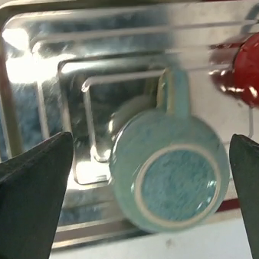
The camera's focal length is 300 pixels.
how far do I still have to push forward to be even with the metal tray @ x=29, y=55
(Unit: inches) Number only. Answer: 5.1
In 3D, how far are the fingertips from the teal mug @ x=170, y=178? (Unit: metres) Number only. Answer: 0.094
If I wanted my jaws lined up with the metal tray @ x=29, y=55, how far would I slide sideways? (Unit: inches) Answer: 4.5 left
